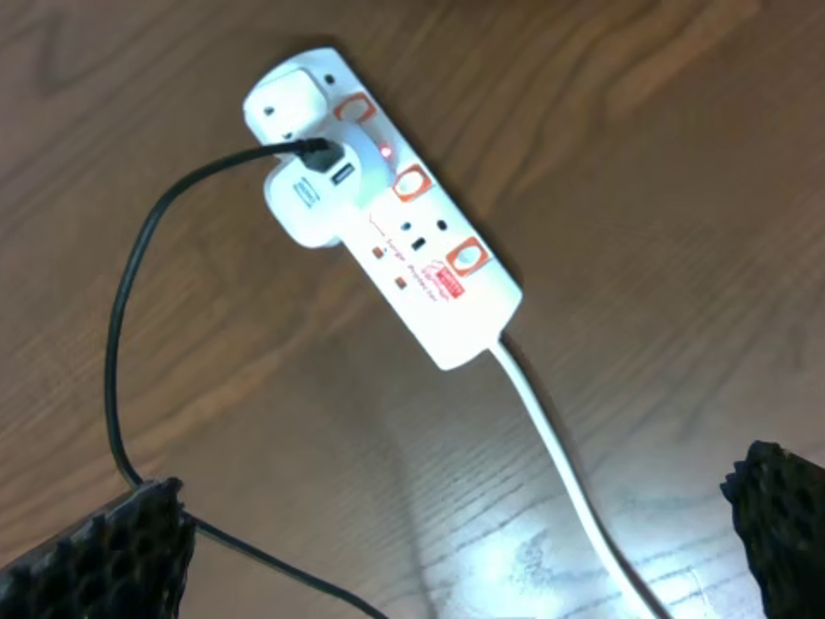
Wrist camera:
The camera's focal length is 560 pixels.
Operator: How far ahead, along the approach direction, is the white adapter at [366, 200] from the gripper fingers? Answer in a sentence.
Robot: Depth-wise, along the approach, the white adapter at [366, 200] lies in front of the fingers by 8.9 in.
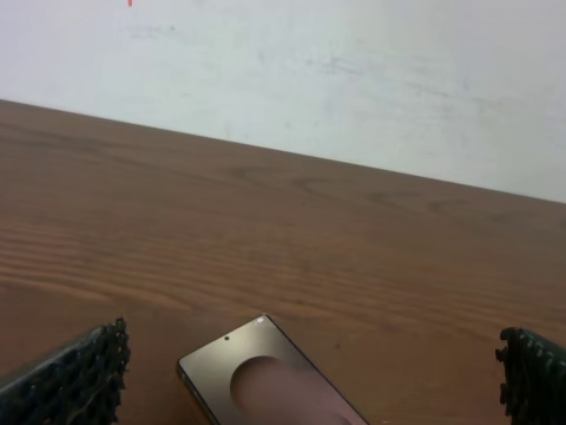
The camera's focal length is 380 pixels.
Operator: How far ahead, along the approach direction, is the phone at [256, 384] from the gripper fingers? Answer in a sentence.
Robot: Depth-wise, along the approach, the phone at [256, 384] lies in front of the fingers by 4.2 in.
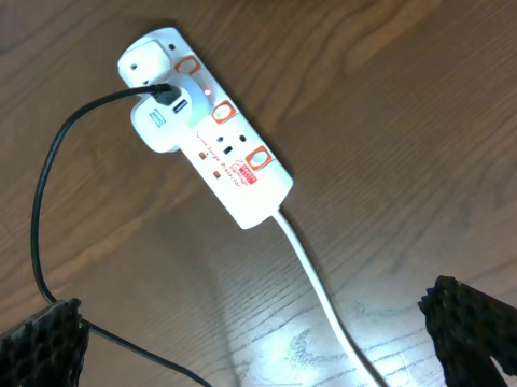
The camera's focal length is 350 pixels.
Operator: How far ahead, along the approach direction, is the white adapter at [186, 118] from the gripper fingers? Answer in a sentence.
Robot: Depth-wise, along the approach, the white adapter at [186, 118] lies in front of the fingers by 8.7 in.
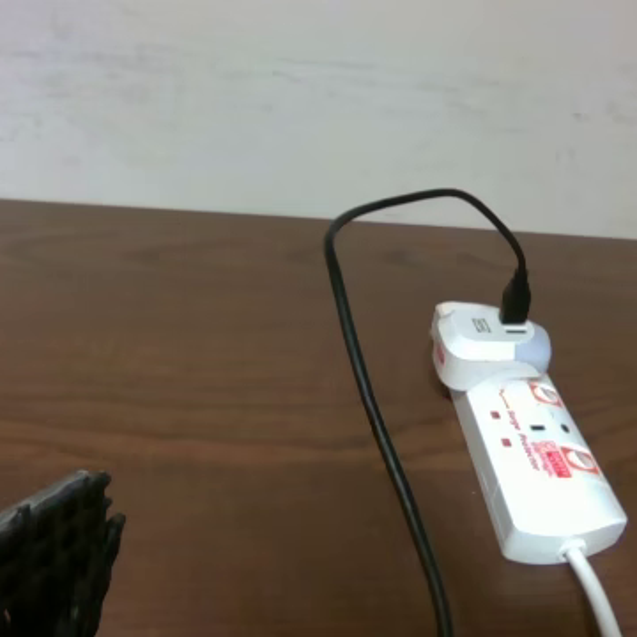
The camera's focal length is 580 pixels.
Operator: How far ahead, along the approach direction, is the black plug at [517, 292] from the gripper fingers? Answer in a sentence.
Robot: Depth-wise, along the approach, the black plug at [517, 292] lies in front of the fingers by 10.3 in.
